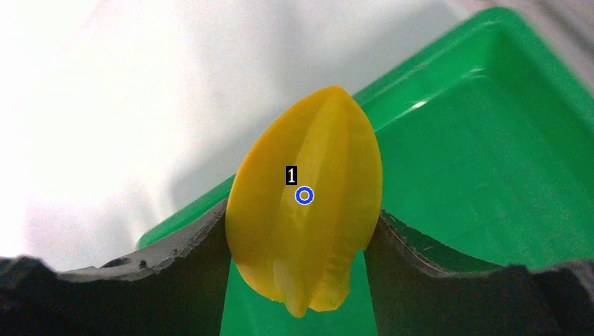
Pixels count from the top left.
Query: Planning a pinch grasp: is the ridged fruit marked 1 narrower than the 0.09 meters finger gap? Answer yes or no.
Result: yes
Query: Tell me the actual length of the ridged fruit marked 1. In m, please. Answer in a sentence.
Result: A ruler laid along the ridged fruit marked 1 would read about 0.085 meters.
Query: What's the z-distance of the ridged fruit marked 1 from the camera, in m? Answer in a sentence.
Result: Along the camera's viewing axis, the ridged fruit marked 1 is 0.104 meters out.
